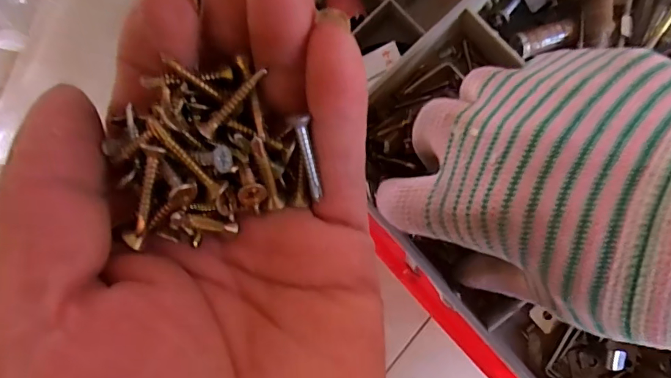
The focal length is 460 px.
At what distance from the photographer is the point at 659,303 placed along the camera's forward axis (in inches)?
5.43

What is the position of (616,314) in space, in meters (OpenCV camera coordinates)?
(0.090, 0.040, 0.148)

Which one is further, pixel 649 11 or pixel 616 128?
pixel 649 11

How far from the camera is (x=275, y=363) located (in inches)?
4.73

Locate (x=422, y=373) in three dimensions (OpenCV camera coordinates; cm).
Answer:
(9.6, 20.3, 50.9)

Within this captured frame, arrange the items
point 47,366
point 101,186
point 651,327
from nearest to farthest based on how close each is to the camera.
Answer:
1. point 47,366
2. point 101,186
3. point 651,327

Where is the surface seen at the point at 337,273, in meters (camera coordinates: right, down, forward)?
(0.000, 0.024, 0.133)

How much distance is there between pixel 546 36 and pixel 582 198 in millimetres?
127

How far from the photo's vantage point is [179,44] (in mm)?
120

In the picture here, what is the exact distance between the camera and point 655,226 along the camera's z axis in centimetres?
13.5

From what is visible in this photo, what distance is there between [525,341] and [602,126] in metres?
0.144

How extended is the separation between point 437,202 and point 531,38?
0.381ft

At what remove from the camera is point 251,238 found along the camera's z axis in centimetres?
13.7

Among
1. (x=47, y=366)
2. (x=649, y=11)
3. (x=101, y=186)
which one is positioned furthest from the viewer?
(x=649, y=11)

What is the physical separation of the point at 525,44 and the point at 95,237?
21.6 cm

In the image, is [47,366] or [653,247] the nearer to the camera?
[47,366]

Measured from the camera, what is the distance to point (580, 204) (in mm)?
144

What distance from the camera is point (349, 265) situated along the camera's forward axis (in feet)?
0.441

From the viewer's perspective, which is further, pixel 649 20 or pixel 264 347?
pixel 649 20

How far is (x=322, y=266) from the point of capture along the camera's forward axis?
13.4cm

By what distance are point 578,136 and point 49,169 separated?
15.3 cm

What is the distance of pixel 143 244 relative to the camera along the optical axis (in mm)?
127

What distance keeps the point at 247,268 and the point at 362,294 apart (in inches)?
1.36
